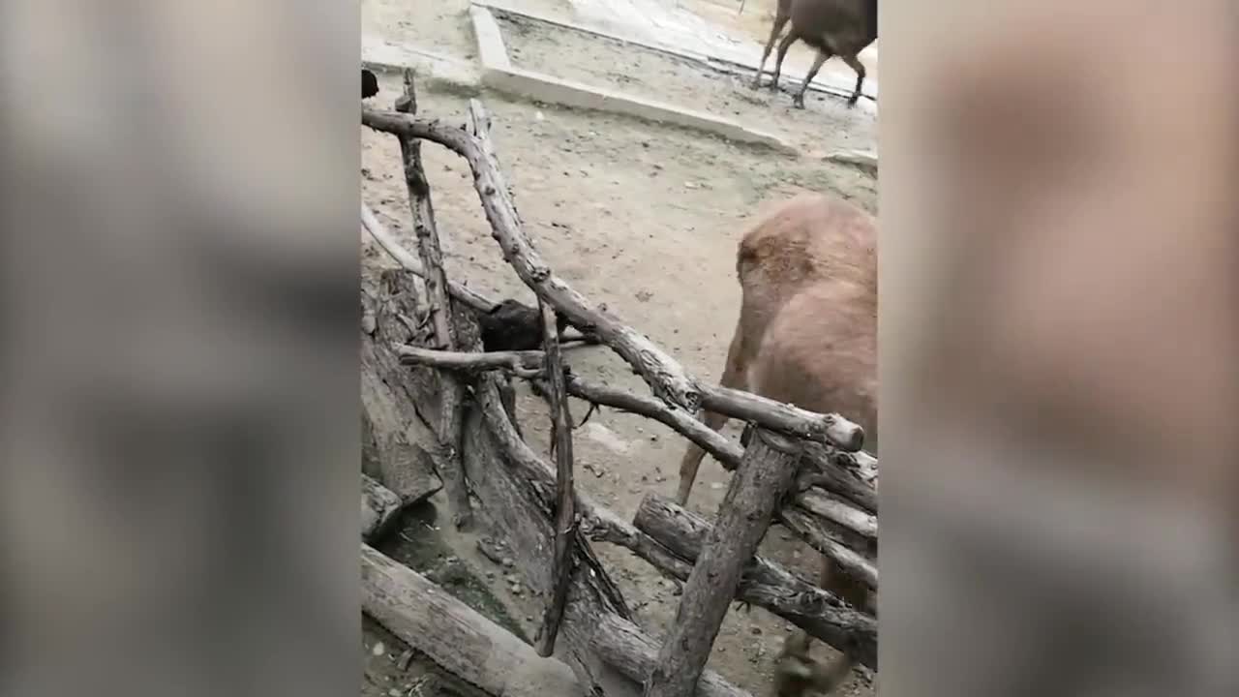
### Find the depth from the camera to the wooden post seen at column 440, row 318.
~268.2 centimetres

